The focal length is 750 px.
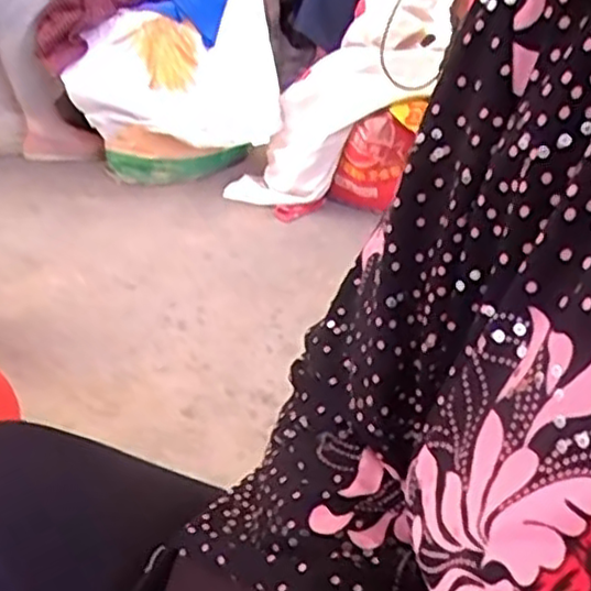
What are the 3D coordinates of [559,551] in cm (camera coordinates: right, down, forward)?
(6.5, 6.3, 18.4)

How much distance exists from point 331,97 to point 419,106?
18.7cm

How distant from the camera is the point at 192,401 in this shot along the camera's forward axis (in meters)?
1.02

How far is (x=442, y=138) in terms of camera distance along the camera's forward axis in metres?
0.26

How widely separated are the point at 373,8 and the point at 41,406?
1.02 meters

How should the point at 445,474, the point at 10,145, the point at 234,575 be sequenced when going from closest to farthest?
the point at 445,474
the point at 234,575
the point at 10,145

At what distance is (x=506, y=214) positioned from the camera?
0.24 meters

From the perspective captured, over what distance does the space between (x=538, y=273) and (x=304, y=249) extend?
1.25 metres

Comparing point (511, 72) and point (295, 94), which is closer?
point (511, 72)

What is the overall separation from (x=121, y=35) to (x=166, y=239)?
0.42 meters

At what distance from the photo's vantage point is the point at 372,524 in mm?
302

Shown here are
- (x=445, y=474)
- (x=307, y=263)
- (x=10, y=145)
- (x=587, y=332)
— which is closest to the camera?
(x=587, y=332)

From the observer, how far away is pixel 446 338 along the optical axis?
26.8 cm

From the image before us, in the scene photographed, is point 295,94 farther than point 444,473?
Yes

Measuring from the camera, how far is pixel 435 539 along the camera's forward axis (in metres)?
0.23

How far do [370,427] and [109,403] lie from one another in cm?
86.4

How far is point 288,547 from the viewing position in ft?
0.98

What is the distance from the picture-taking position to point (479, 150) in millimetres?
248

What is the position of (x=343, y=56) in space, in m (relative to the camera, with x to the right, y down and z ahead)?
(0.102, -0.502, 1.593)

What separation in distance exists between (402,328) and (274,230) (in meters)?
1.24

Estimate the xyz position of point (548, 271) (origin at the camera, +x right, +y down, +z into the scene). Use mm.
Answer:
(72, -7, 213)

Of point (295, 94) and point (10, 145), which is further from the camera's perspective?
point (10, 145)

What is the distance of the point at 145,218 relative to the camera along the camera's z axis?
60.51 inches
